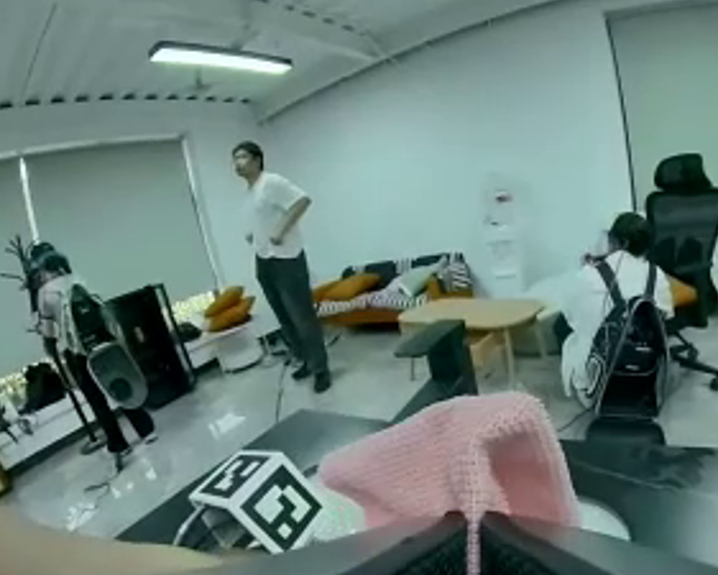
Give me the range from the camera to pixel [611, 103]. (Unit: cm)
248 centimetres
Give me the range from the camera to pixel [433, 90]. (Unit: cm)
335 centimetres
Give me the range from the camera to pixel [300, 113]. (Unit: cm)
430 centimetres
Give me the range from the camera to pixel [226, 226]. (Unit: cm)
429 centimetres
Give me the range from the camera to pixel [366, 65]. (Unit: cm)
356 centimetres
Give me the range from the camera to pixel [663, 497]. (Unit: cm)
27 centimetres
